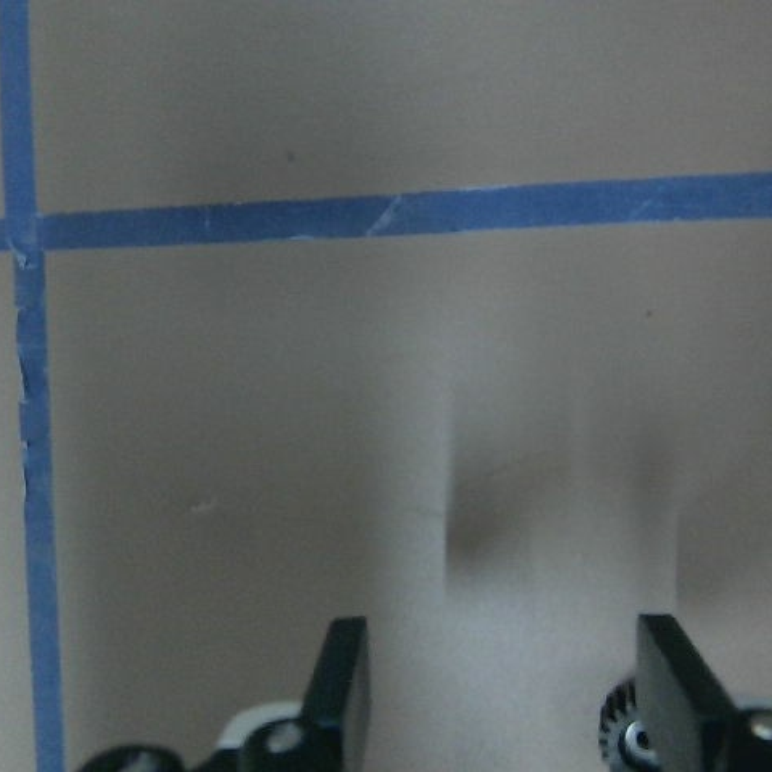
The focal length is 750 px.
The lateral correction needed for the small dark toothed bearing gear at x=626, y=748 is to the right.
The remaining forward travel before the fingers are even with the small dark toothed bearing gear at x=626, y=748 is 1.2 centimetres.
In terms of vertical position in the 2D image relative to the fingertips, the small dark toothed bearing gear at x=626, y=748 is further down.
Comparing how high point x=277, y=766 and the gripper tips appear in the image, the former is lower.
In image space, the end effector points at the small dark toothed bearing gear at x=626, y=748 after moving down.
